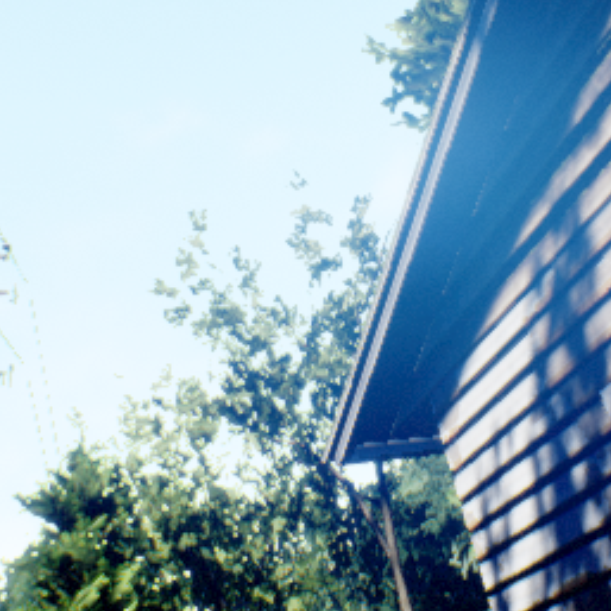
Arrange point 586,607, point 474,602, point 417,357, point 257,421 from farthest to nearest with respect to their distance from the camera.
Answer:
point 474,602
point 257,421
point 417,357
point 586,607

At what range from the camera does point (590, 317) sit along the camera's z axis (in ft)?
16.1

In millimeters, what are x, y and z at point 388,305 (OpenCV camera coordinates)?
(737, -33, 6542)

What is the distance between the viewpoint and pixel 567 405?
5188 millimetres

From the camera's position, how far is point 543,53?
17.0ft

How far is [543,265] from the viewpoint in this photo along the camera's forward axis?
5.34 meters

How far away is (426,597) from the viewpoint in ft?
181

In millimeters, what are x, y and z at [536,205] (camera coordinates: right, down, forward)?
(1692, -738, 5377)

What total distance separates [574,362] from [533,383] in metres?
0.49

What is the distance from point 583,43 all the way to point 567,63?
0.64 ft

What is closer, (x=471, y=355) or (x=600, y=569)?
(x=600, y=569)

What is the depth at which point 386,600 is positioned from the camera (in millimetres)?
57570

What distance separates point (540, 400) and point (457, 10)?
1098 cm

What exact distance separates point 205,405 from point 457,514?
2240 cm

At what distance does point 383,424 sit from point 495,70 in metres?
3.74

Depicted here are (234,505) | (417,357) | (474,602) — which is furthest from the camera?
(234,505)

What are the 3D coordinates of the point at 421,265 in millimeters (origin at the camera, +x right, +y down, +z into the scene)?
(1010, -368, 6406)

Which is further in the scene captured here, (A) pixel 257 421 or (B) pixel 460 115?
(A) pixel 257 421

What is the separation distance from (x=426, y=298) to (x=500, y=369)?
105cm

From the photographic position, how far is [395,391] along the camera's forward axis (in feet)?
24.2

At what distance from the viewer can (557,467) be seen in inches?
210

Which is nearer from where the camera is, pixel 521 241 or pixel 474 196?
pixel 521 241

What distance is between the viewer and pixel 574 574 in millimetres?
5229
